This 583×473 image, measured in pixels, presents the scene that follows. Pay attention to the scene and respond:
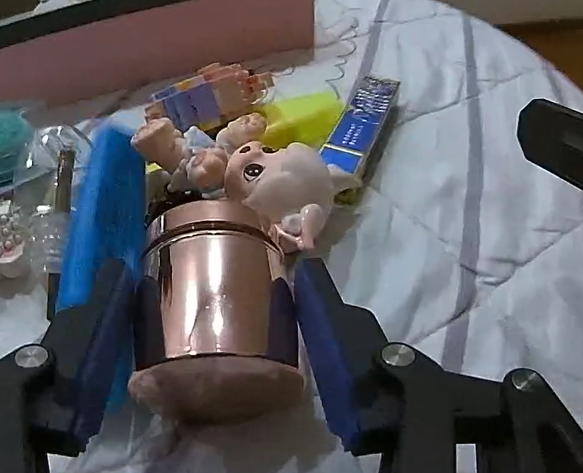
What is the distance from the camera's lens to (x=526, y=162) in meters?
0.191

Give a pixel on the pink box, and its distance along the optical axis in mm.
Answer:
[104,47], 220 mm

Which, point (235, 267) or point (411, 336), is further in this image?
point (411, 336)

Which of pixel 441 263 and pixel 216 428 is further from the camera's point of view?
pixel 441 263

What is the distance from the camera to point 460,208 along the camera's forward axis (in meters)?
0.174

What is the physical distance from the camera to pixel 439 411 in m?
0.071

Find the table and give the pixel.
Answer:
(476, 243)

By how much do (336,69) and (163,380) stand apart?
20.8cm

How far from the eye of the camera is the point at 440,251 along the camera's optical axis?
16.2 centimetres

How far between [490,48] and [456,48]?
28 millimetres

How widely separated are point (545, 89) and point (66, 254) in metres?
0.268

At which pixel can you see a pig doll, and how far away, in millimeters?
[279, 178], 144 millimeters

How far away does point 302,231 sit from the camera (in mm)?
140

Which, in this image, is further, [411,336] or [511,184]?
[511,184]

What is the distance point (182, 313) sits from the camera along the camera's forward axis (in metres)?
0.102

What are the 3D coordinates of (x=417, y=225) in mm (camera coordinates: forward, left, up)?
(170, -49, 3)

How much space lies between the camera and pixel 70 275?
0.374ft

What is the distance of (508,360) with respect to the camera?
0.423 feet

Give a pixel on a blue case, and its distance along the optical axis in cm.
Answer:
(104,214), 13.1 cm

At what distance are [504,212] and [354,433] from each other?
13.1 cm

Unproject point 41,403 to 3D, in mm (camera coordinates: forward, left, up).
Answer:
(66, 42, -31)

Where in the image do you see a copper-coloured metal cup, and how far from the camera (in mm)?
[217,294], 106 mm
